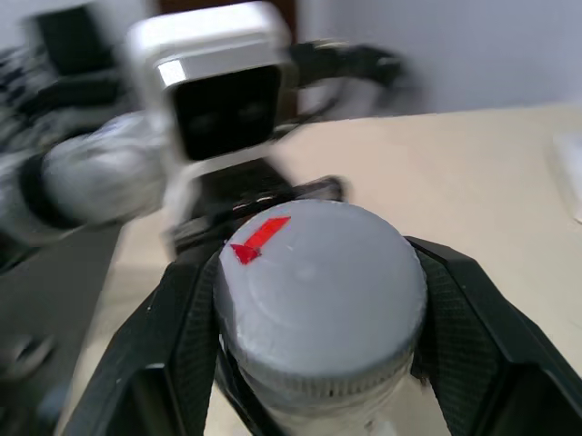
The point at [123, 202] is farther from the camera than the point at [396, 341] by 15.7 cm.
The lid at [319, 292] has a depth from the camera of 7.4 cm.
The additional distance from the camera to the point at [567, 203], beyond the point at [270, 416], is 34.6 cm.
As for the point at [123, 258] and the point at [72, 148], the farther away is the point at [123, 258].
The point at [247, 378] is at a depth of 7.4 cm.
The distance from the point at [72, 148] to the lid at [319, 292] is 20.5 cm.
